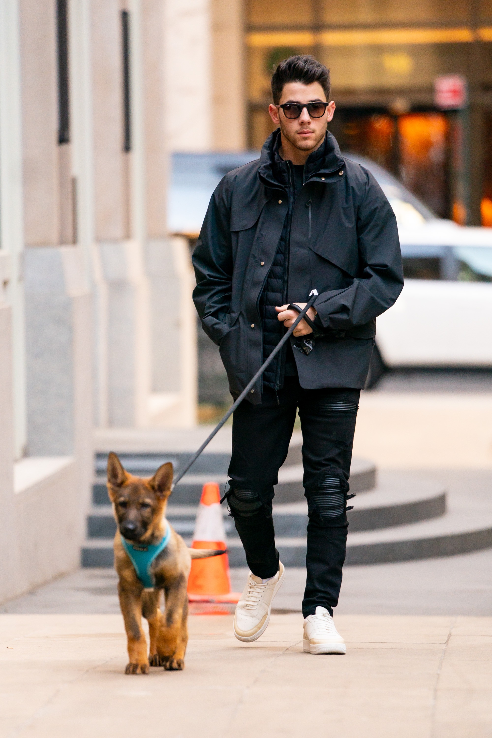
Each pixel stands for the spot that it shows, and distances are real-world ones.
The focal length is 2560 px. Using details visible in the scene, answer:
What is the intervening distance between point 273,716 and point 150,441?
9.80 m

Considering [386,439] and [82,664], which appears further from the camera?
[386,439]

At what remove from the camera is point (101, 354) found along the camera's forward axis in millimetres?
19016

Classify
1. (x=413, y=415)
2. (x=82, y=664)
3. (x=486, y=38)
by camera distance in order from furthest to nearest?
(x=486, y=38), (x=413, y=415), (x=82, y=664)

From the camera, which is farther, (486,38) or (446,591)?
(486,38)

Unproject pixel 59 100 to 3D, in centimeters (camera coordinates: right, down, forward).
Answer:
(-109, -157, 1495)

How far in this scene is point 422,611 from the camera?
12.5 meters

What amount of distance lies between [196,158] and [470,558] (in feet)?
61.4

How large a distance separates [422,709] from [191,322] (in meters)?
17.1

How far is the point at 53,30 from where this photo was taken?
14500 millimetres

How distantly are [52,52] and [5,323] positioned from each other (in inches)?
103

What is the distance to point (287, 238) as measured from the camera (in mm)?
9109

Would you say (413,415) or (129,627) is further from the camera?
(413,415)

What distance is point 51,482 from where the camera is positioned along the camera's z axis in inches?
547

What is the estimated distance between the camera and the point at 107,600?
13172mm

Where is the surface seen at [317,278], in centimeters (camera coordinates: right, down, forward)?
(25, -32, 907)

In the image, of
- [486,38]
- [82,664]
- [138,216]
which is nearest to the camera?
[82,664]

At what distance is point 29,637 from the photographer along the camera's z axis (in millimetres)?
10062

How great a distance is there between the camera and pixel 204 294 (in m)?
9.34

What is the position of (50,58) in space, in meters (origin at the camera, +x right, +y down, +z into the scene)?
(-1.10, -1.75, 14.43)

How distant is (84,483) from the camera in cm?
1527

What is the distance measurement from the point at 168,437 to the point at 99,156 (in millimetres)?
3367

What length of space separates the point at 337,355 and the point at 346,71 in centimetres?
3542
